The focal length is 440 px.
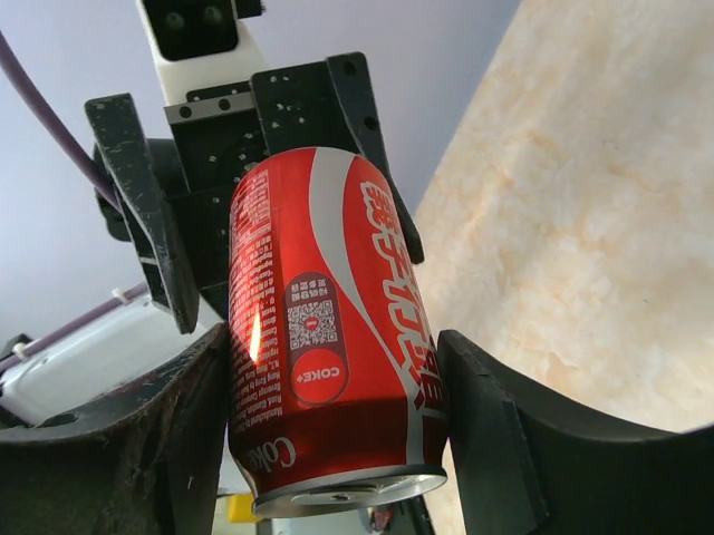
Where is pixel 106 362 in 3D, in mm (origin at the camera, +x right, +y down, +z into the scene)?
(-200, 73, 346)

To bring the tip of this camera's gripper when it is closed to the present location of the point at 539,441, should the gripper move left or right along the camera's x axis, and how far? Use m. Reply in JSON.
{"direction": "right", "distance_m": 0.032}

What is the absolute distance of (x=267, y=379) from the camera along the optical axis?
10.8 centimetres

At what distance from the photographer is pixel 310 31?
1.664ft

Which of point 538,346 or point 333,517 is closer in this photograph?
point 538,346

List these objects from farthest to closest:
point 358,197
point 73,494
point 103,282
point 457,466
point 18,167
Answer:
point 103,282, point 18,167, point 358,197, point 457,466, point 73,494

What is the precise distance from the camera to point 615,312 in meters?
0.318

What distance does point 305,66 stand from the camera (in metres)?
0.218

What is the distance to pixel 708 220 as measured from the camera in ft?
0.885

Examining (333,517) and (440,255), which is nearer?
(440,255)

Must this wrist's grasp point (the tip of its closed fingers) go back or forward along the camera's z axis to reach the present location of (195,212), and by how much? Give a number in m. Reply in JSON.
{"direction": "forward", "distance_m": 0.070}

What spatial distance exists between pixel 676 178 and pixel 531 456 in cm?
30.5

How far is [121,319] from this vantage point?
331 mm

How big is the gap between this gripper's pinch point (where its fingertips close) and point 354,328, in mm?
37

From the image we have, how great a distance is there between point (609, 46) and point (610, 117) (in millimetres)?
64

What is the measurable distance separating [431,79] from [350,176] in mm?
480

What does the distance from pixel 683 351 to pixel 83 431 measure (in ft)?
1.062

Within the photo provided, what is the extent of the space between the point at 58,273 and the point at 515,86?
664 millimetres

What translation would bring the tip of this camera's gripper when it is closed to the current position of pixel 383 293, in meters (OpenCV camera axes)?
(0.011, -0.014, -0.027)

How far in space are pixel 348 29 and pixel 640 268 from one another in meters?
0.410

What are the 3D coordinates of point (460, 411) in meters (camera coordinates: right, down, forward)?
(0.027, 0.036, 0.112)

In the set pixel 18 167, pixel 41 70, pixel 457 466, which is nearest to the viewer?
pixel 457 466

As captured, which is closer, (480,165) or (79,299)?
(480,165)

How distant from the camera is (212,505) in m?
0.099

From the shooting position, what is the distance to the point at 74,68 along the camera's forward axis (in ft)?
1.565

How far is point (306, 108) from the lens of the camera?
21.7 cm

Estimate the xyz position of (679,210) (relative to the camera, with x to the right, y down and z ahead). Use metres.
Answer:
(0.214, -0.041, 0.287)
